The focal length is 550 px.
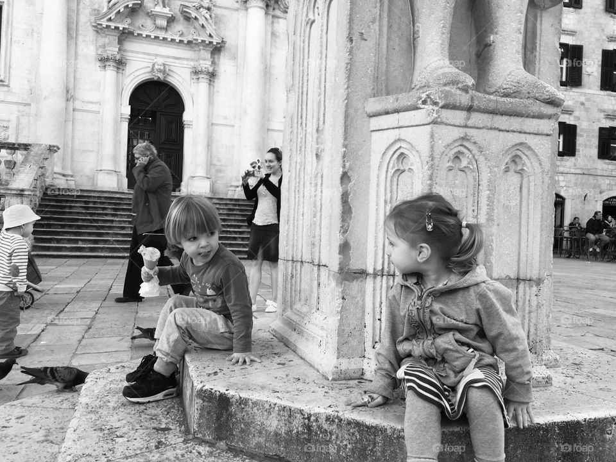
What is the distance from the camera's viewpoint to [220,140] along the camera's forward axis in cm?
1725

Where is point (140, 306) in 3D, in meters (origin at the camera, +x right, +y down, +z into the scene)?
(-1.76, 0.79, 5.78)

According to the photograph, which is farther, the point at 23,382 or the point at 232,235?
the point at 232,235

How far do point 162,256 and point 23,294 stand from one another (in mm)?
2007

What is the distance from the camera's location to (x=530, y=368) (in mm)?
1802

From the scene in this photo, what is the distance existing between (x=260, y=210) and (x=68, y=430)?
3.34 metres

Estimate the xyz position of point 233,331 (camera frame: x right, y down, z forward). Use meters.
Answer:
(-0.35, 0.48, 2.61)

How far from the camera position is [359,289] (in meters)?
2.41

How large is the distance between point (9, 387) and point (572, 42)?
25.9 metres

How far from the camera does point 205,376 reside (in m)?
2.26

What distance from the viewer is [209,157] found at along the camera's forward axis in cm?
1702

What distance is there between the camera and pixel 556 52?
2.71 metres

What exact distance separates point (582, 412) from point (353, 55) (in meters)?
1.68

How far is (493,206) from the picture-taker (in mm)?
2318

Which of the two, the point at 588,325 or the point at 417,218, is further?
the point at 588,325

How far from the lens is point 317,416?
1950mm

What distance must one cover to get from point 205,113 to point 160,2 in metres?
3.44

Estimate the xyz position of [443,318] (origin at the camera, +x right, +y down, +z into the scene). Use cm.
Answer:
(45, 29, 184)

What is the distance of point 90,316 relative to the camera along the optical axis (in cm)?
517

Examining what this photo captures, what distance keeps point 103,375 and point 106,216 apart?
37.8 feet

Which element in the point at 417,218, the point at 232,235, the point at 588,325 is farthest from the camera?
the point at 232,235

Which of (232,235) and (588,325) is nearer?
(588,325)

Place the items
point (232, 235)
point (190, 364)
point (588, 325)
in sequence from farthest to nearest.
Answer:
point (232, 235) > point (588, 325) > point (190, 364)
